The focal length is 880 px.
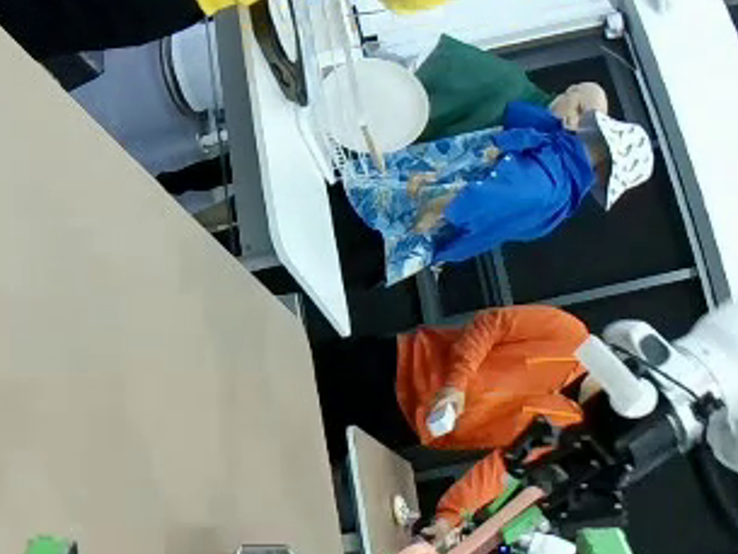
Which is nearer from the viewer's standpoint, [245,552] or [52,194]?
[52,194]

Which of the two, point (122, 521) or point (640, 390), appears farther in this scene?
point (640, 390)

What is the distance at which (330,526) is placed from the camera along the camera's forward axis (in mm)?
1210

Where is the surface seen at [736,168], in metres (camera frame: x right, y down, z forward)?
(1.661, -0.497, 3.723)

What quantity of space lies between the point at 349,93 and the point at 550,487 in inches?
52.89

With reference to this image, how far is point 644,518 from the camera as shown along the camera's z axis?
3750mm

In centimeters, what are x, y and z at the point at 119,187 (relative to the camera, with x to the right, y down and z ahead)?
(-20.6, -7.5, 70.8)

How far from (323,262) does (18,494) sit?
133.7 centimetres

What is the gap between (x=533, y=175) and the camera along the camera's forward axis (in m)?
2.177

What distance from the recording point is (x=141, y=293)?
0.711 meters

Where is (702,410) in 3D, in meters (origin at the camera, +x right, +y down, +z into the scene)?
(0.296, 0.115, 0.736)

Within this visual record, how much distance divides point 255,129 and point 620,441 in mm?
931

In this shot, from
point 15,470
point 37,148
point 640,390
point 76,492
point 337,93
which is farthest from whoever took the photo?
point 337,93

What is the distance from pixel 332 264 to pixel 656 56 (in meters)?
2.661

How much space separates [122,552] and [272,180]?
975 mm

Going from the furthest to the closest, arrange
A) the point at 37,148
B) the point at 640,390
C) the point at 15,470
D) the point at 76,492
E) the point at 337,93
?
the point at 337,93 > the point at 640,390 > the point at 37,148 > the point at 76,492 > the point at 15,470

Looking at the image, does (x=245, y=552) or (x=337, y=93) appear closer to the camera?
(x=245, y=552)

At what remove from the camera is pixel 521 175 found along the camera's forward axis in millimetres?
2178

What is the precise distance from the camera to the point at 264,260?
57.31 inches

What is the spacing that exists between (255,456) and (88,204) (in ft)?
1.295

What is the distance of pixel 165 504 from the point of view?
0.658 meters

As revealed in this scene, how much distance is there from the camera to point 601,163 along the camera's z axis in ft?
7.416

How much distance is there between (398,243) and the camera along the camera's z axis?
236.0cm
